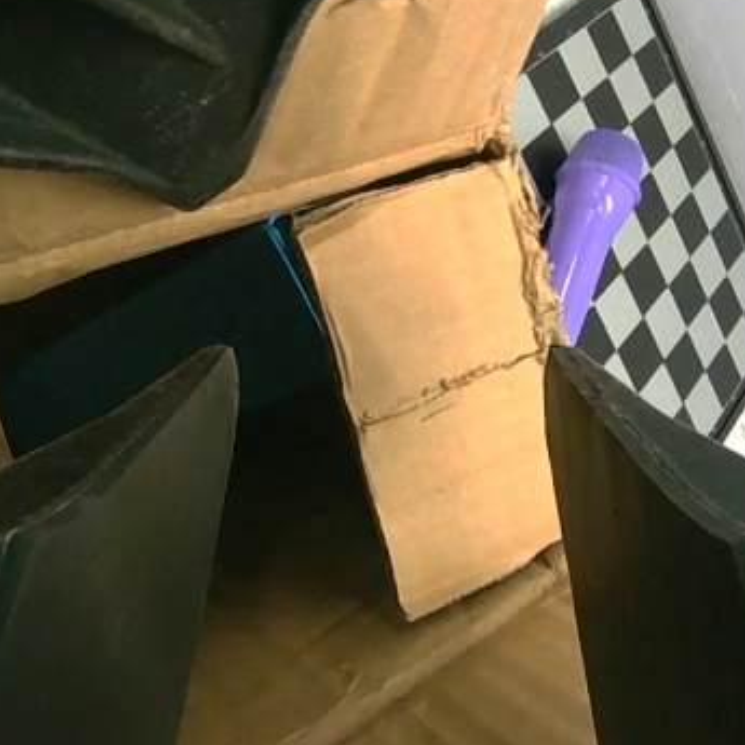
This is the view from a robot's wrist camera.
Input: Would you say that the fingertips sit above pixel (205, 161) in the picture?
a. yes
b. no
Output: b
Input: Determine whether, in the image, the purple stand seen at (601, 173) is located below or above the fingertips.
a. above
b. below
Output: a
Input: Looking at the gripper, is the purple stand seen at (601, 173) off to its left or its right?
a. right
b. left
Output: a
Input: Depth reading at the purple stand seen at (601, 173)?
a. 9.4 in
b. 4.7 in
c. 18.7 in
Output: c
